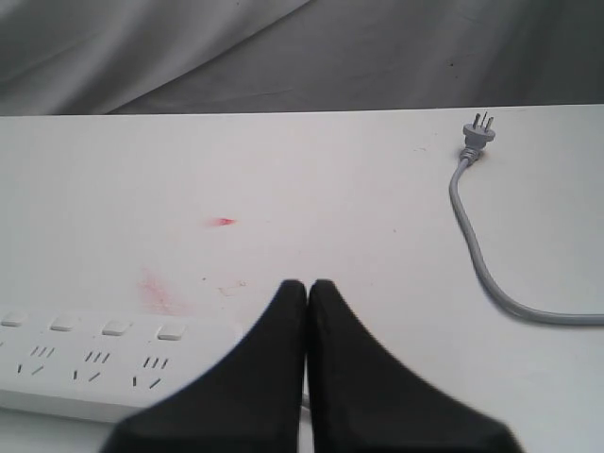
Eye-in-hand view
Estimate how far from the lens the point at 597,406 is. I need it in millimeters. ~268 mm.
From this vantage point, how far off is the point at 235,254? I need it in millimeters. ~423 mm.
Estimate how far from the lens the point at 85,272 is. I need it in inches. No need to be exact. ~17 in.
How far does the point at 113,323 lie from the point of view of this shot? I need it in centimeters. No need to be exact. ~34 cm.
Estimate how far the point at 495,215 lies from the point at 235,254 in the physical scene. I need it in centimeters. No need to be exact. ~24 cm.
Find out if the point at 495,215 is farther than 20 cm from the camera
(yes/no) Yes.
